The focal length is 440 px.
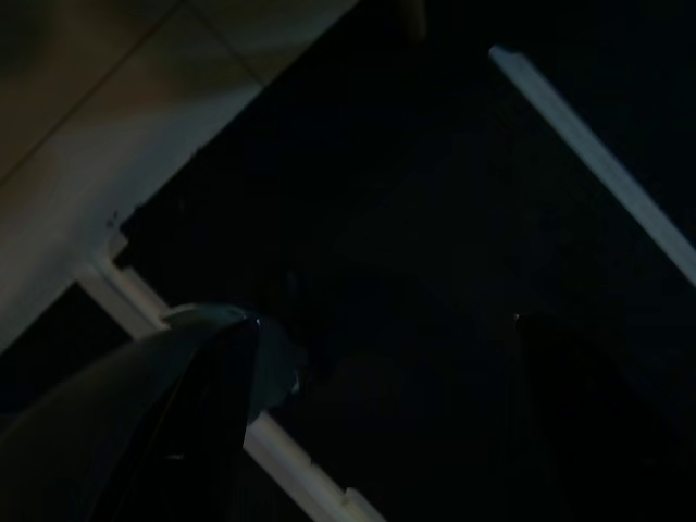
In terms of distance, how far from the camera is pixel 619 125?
0.606 m

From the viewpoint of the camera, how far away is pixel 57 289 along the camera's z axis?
638mm

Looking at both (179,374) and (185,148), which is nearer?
(179,374)

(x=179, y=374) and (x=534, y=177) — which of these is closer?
(x=179, y=374)

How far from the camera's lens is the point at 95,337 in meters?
0.637

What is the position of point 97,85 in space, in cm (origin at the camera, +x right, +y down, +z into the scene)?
(-36.8, -24.9, 63.3)

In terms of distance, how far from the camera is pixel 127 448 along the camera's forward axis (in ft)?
0.223

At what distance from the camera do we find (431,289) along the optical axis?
62.3 centimetres

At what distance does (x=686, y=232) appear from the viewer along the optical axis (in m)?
0.606

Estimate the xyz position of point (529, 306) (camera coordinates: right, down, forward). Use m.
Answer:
(0.254, 0.071, 0.615)

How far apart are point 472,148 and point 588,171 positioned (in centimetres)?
16.5

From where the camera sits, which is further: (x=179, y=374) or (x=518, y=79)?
(x=518, y=79)

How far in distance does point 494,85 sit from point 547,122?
0.091 metres

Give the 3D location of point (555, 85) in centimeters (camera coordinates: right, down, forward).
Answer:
(29.0, -23.9, 61.0)

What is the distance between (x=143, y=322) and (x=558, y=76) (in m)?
0.692

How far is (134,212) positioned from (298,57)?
0.326 meters

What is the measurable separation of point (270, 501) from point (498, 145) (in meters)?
0.604

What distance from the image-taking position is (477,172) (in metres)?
0.615

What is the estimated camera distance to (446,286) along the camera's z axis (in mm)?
621

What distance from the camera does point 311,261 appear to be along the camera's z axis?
626mm

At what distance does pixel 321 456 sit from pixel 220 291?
279 millimetres
